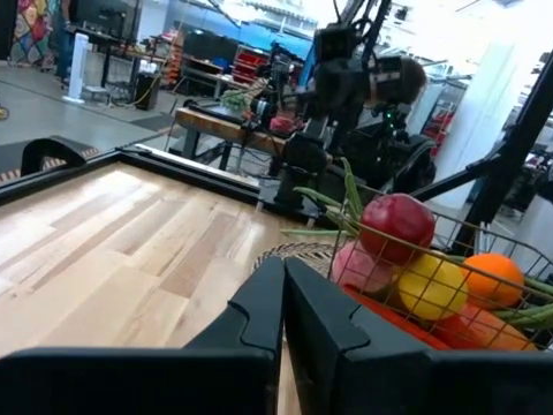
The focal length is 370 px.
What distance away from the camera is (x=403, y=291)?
17.28 inches

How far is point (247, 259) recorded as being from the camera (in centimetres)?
54.1

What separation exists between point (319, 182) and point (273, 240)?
19.2 cm

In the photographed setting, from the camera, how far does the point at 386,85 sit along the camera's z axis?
0.556m

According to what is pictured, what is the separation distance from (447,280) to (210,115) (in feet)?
5.374

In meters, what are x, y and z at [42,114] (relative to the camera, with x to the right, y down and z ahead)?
(-2.615, -1.035, 3.992)

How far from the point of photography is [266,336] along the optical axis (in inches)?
2.44

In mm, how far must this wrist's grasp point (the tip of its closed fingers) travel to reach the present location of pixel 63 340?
276

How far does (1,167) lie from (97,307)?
9.362 ft

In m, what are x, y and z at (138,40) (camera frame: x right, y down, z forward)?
(-1.935, -2.336, 5.122)

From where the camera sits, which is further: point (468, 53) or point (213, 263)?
point (468, 53)

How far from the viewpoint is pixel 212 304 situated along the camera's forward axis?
1.351 ft

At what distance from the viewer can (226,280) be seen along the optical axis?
0.468 meters

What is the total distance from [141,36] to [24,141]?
2733mm

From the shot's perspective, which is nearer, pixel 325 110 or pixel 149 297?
pixel 149 297

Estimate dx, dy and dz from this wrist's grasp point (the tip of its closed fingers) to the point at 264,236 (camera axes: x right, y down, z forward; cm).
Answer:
(-2.5, 3.0, 53.0)

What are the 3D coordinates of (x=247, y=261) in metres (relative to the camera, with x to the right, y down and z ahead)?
(-0.043, 0.077, 0.537)

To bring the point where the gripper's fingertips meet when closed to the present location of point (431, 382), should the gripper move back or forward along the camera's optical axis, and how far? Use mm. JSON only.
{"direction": "back", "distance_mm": 74}

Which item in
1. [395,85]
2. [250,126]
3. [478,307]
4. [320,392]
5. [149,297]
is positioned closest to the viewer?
[320,392]

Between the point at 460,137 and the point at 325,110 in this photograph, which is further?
the point at 460,137

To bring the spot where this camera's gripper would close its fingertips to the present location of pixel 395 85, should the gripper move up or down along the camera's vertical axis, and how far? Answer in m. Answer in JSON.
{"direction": "up", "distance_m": 0.197}

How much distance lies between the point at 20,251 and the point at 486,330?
52.1 centimetres

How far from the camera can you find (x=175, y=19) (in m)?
5.087

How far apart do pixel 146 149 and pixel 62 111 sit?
430.4 centimetres

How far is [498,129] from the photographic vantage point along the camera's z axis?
4.828 meters

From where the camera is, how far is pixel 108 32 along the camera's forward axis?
5032mm

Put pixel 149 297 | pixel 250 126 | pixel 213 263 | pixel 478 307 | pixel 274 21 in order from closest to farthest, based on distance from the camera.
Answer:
pixel 149 297 < pixel 478 307 < pixel 213 263 < pixel 250 126 < pixel 274 21
